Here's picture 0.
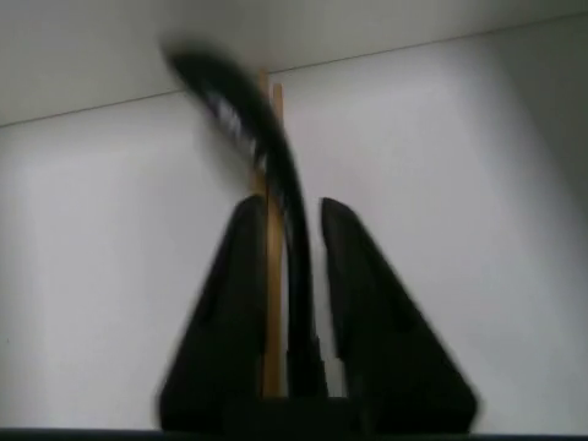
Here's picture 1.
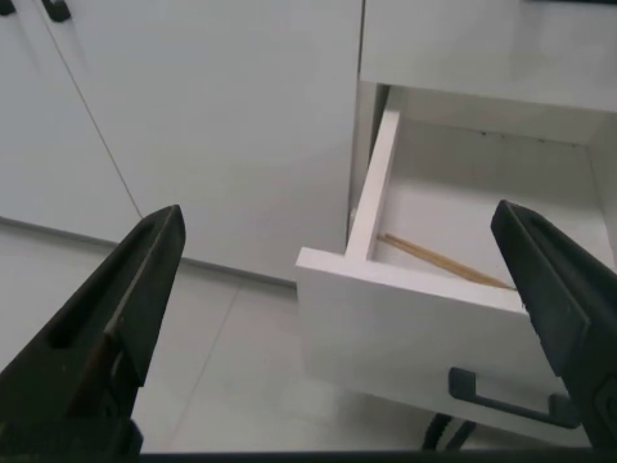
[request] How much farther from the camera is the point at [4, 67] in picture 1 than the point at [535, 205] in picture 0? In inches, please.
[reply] 14.6
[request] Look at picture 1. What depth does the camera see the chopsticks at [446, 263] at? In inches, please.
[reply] 20.1
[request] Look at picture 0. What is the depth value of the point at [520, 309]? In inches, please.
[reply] 7.2
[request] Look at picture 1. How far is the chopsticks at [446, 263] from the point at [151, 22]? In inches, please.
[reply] 17.2
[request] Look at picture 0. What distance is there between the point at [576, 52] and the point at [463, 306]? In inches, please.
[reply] 6.0
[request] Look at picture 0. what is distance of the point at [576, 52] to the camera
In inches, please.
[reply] 8.7
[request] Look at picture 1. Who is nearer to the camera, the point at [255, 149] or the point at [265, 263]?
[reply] point at [255, 149]
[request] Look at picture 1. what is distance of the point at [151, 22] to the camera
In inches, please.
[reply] 18.4
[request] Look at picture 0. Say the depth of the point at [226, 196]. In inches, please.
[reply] 7.1
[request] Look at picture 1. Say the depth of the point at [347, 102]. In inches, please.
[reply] 19.0
